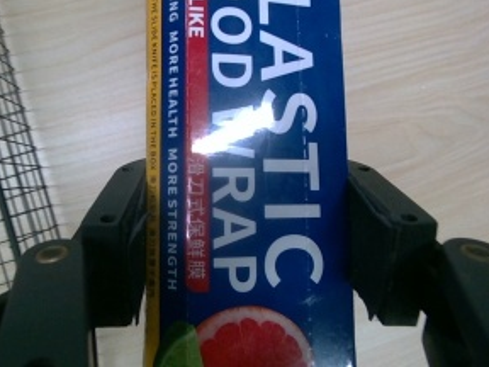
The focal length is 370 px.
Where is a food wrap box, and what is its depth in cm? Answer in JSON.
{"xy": [250, 291], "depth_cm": 7.9}
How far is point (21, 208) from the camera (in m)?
0.239
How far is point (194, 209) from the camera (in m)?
0.081
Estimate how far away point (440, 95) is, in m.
0.275
